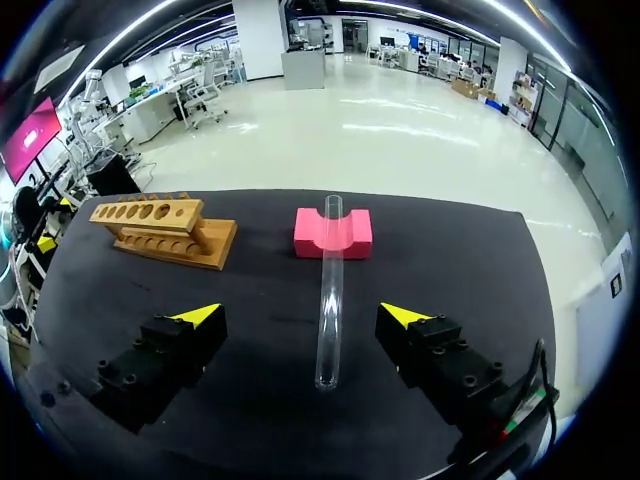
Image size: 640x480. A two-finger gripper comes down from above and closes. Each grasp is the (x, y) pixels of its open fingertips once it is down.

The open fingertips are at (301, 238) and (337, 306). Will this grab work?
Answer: No

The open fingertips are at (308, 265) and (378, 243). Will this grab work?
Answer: Yes

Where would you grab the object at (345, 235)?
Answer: [[310, 276], [352, 272]]

